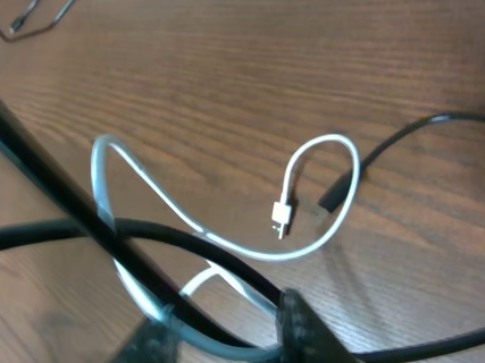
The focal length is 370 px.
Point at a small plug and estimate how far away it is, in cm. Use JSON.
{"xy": [283, 209], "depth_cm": 27.8}
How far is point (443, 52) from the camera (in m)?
0.23
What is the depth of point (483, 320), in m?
0.21
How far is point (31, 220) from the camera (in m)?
0.47
